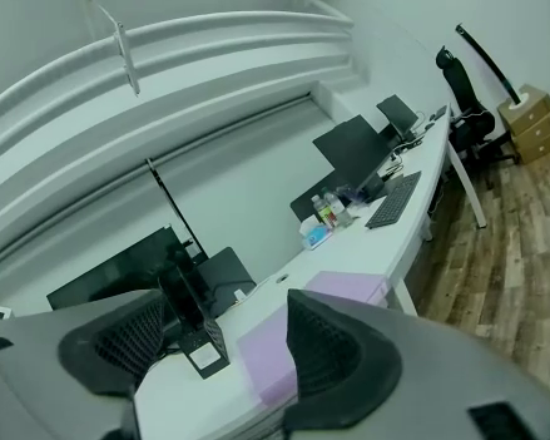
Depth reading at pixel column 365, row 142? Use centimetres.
102.5 centimetres
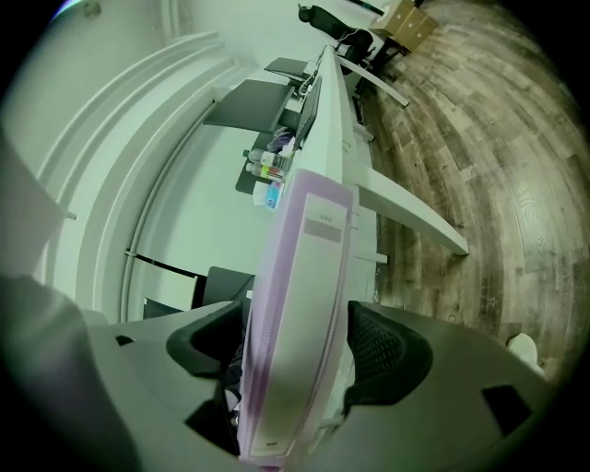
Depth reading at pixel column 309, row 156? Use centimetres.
24.4 centimetres
